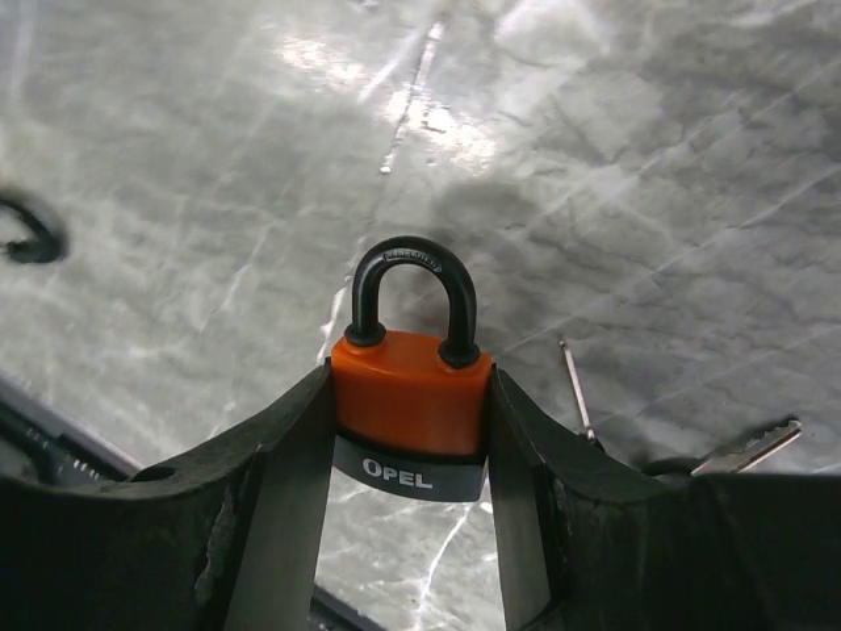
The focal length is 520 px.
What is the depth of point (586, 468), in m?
0.08
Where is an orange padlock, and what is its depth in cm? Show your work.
Pixel: (410, 396)
Edge pixels: (332, 362), (492, 373)
Apparent size = sqrt((492 - 332)^2 + (373 - 362)^2) = 160 px
Actual size ≈ 4.2 cm
Distance = focal length * actual size / apparent size = 520 * 4.2 / 160 = 13.7 cm
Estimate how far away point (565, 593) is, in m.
0.07
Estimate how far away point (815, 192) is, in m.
0.11
